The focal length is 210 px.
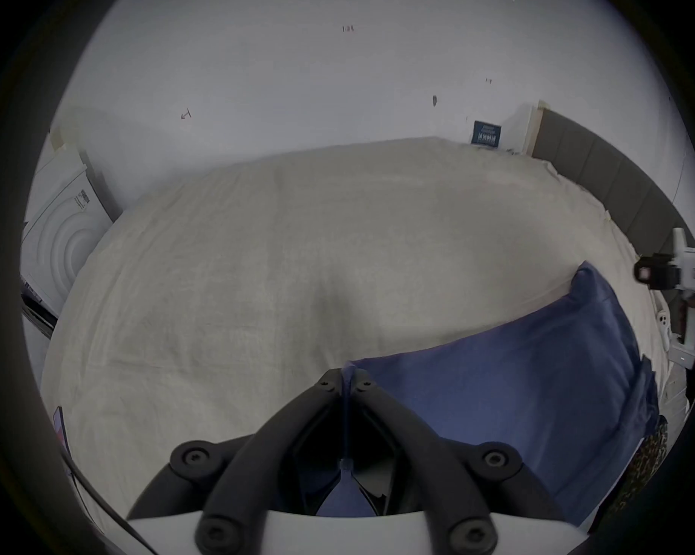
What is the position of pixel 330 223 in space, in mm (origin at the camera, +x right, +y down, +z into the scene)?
(-28, -91, 347)

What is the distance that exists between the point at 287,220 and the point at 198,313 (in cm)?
21.3

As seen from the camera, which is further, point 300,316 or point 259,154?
point 259,154

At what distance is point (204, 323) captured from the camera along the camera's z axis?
23.3 centimetres

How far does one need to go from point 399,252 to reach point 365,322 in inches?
4.76

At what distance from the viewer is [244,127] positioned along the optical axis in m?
0.610

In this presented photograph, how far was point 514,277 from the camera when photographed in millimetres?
262

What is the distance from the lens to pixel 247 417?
0.169 metres

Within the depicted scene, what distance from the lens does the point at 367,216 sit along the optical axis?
354 mm

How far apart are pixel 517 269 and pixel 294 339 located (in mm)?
341

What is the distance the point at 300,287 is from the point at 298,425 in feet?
0.691

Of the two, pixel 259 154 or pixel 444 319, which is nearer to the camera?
pixel 444 319

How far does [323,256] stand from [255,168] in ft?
1.590

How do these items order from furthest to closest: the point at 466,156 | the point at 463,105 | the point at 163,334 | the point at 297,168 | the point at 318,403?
the point at 463,105
the point at 466,156
the point at 297,168
the point at 163,334
the point at 318,403

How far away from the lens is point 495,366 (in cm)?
18.1

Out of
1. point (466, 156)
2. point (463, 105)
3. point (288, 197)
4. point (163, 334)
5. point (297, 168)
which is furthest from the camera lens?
point (463, 105)

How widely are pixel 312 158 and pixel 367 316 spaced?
0.552m

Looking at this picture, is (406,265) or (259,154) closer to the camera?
(406,265)

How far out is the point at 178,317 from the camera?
23.8 cm

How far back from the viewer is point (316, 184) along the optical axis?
446 mm

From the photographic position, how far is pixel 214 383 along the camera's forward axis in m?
0.188

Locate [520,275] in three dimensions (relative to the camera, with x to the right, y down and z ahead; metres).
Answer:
(0.270, -0.003, 0.263)

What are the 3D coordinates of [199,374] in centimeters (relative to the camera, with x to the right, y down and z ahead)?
(-17.2, 11.3, 19.3)
